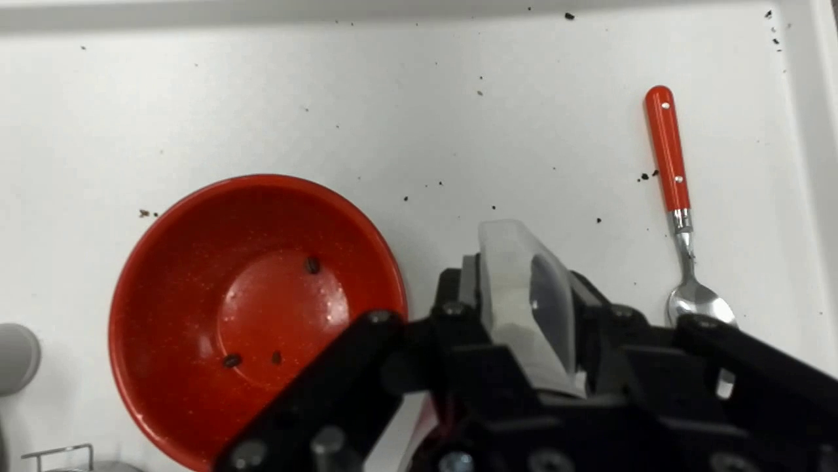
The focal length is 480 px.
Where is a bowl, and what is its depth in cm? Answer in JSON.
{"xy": [260, 264], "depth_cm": 32.4}
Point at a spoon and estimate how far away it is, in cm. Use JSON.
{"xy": [694, 300], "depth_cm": 30.4}
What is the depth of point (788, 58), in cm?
33.4
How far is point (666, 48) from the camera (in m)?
0.34
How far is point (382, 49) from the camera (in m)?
0.34
